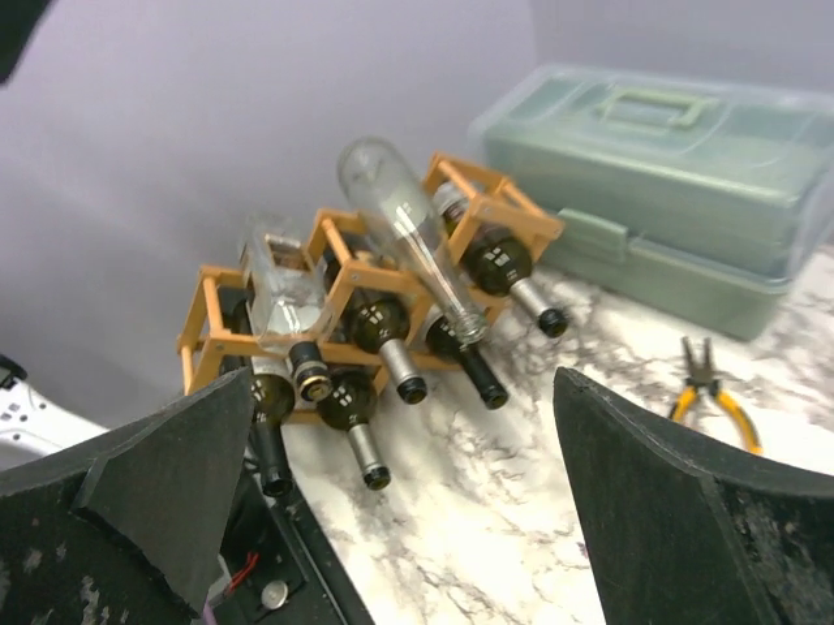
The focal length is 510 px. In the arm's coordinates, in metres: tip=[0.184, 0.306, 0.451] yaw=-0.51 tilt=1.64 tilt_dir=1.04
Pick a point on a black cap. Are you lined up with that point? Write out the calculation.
Black cap: at (412, 389)
Going straight down, the gripper lands: below the image
Gap right in the image: about -0.075 m
Gap up in the image: about 0.200 m
Image right, in the arm's axes = (cos(yaw), sin(yaw)) = (cos(-0.51), sin(-0.51)) = (0.873, -0.488)
Image up, in the arm's axes = (-sin(yaw), cos(yaw)) = (0.488, 0.873)
Move = gap right * image right + gap up * image up = -0.075 * (0.873, -0.488) + 0.200 * (0.488, 0.873) = (0.032, 0.211) m
Target = tip + move = (0.184, 0.306) + (0.032, 0.211) = (0.216, 0.517) m
Distance to move = sqrt(0.032^2 + 0.211^2) = 0.213 m
Lined up (within 0.02 m)? 0.213 >= 0.02, so no
